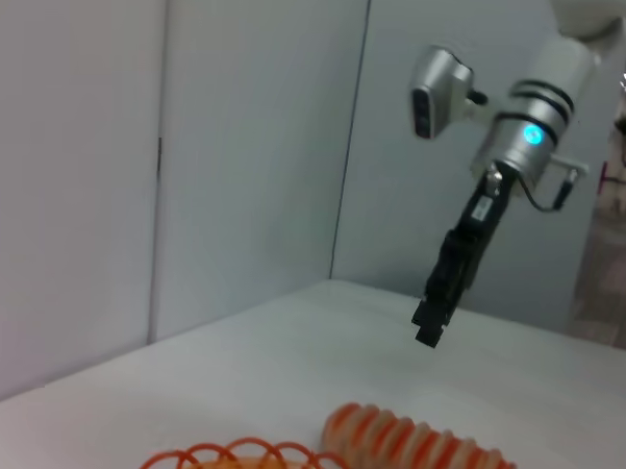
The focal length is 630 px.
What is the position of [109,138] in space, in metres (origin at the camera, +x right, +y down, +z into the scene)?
(-0.179, -0.085, 0.560)

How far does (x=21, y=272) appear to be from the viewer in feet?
1.682

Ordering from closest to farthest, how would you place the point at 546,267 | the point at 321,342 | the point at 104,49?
the point at 104,49, the point at 321,342, the point at 546,267

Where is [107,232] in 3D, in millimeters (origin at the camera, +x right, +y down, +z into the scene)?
(-188, -1, 581)

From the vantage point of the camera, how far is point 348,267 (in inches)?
41.33

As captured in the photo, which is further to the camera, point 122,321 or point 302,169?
point 302,169

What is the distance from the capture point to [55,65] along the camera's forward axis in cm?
49.9

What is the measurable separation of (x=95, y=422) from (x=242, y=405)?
122mm

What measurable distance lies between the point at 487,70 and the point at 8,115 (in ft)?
2.240

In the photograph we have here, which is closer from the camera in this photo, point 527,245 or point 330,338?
point 330,338

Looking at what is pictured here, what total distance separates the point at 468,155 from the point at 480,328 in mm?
275

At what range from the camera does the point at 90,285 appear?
0.576 meters

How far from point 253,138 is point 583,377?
46.0 centimetres

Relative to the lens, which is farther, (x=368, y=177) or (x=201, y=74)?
(x=368, y=177)

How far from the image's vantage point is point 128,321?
63.1 cm

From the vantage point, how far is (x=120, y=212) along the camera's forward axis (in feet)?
1.934

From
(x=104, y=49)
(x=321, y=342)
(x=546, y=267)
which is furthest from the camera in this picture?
(x=546, y=267)

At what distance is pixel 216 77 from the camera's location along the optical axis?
66.6 centimetres

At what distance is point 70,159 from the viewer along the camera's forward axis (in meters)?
0.529

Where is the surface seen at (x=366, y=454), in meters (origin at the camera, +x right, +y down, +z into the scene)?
(0.036, 0.150, 0.433)

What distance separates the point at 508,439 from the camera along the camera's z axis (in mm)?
554

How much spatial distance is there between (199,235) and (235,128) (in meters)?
0.127

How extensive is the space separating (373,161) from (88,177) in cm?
54.9
